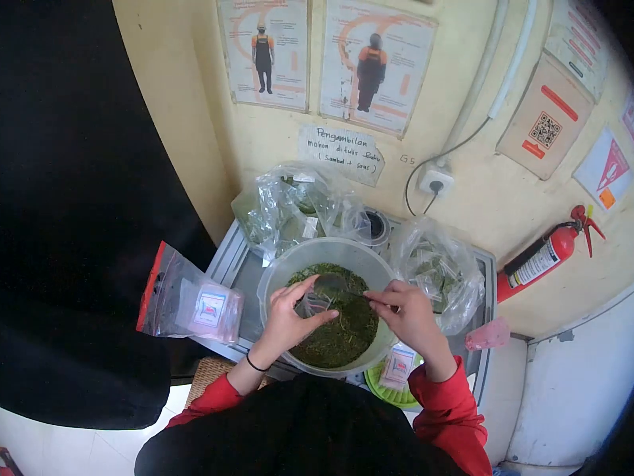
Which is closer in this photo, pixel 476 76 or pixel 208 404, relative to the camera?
pixel 208 404

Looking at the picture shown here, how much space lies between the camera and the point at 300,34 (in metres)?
0.376

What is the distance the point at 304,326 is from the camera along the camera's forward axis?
1.068 feet

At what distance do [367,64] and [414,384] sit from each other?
23.68 inches

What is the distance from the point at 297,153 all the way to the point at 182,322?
542mm

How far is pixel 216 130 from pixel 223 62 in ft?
0.835

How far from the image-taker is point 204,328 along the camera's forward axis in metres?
0.474

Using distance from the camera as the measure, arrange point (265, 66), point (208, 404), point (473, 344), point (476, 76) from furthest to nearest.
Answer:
point (473, 344), point (265, 66), point (476, 76), point (208, 404)

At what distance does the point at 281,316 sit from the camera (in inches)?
12.83

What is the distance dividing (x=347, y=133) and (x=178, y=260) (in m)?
0.509

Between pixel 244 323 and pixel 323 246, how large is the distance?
284mm

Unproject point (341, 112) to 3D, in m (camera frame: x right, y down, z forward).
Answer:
(0.066, -0.299, 0.530)

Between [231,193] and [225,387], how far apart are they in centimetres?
74.1

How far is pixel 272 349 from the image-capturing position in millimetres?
311

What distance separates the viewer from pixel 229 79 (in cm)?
51.0

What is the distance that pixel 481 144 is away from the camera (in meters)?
0.456

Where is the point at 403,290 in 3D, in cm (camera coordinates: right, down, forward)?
(11.9, 7.1, 31.5)

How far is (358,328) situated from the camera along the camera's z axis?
0.479 metres

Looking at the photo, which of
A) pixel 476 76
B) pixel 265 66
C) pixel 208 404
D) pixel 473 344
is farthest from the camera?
pixel 473 344

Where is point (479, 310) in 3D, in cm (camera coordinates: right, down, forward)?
(52.5, 22.7, 62.9)

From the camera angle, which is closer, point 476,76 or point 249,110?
point 476,76

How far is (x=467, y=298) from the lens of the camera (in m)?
0.472
